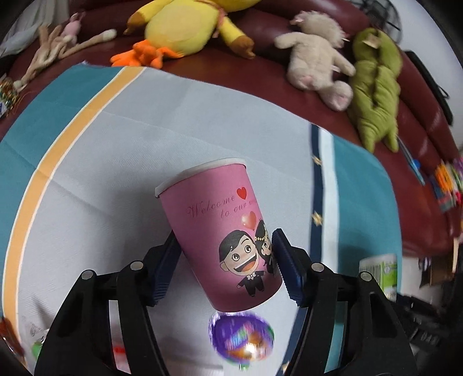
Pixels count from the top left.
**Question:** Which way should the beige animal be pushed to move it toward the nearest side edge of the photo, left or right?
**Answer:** Right

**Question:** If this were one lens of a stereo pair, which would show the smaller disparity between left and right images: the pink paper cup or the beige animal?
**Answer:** The beige animal

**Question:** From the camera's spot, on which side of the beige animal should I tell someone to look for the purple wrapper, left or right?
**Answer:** Left

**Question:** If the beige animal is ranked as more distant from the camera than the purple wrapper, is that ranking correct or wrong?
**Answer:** Correct

